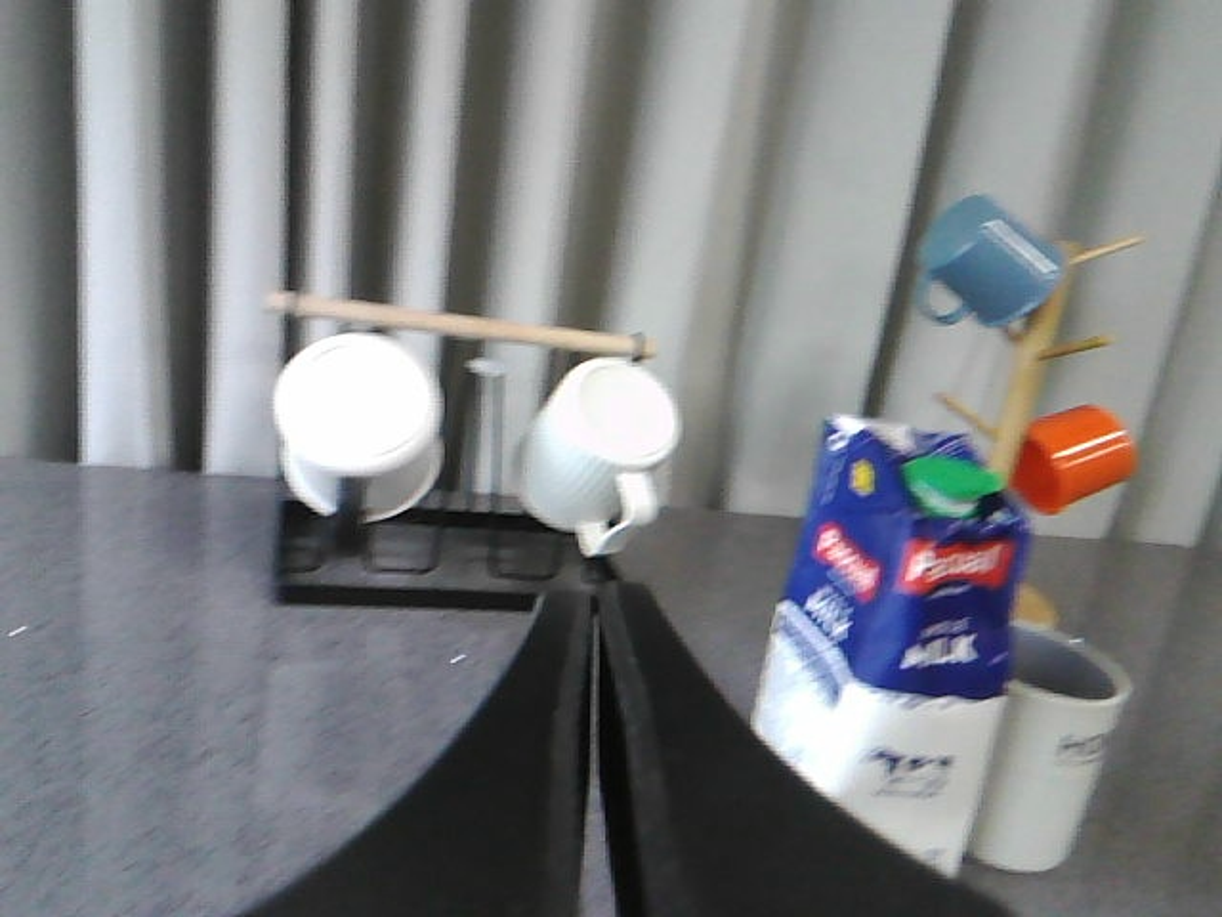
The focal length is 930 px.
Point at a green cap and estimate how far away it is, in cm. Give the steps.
Location: (948, 488)
Edges: (907, 486), (1003, 486)
Size in pixels = 1003 - 907 = 96 px
Real size ~ 3.8 cm
Distance = focal length * real size / size in pixels = 930 * 3.8 / 96 = 36.8 cm
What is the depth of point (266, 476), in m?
0.728
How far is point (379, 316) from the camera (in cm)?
57.2
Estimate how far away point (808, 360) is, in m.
0.827
